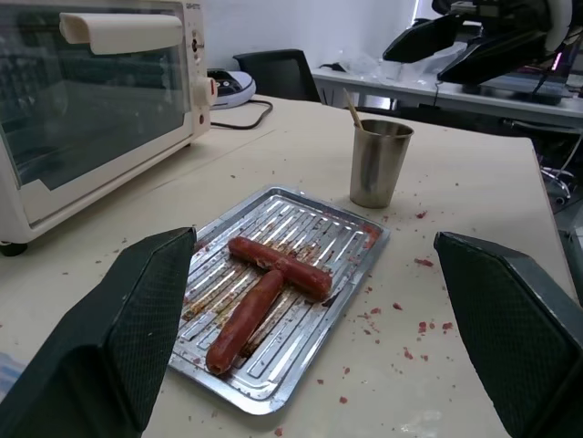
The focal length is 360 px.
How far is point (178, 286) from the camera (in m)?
0.088
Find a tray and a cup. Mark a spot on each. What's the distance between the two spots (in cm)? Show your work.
Tray: at (281, 301), depth ~ 25.7 cm
Cup: at (377, 163), depth ~ 37.0 cm
Offset in the image plane ~ 15.1 cm
Depth offset = 37.0 - 25.7 = 11.3 cm
Total distance = sqrt(offset in the image plane**2 + depth offset**2) = sqrt(15.1**2 + 11.3**2) = 18.9 cm
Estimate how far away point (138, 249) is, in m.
0.078
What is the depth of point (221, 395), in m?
0.187
